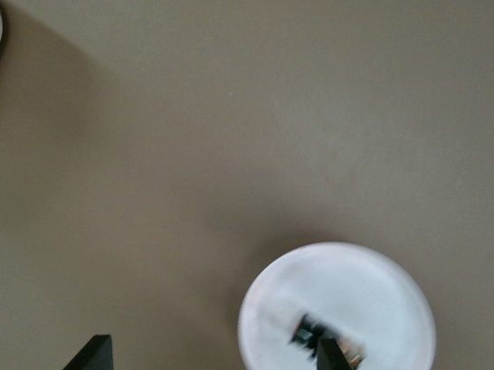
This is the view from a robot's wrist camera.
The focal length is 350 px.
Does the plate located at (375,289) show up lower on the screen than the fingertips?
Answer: No
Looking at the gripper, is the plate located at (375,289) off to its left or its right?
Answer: Right
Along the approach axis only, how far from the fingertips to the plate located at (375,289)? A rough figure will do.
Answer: 0.17 m
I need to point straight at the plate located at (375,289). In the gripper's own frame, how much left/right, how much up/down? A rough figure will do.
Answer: Right by 0.14 m, then down by 0.03 m
